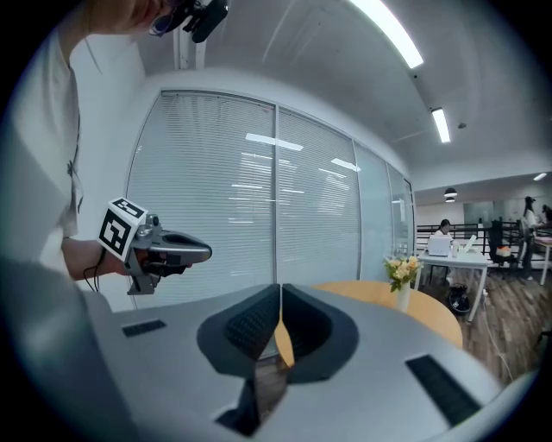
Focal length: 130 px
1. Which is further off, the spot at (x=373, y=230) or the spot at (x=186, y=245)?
spot at (x=373, y=230)
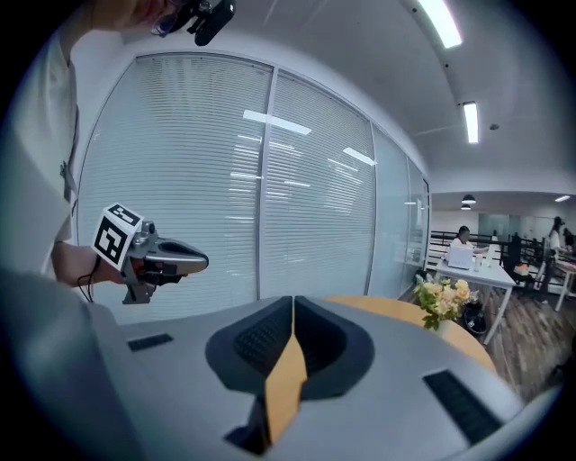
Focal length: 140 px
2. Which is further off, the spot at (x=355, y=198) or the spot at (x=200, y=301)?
spot at (x=355, y=198)
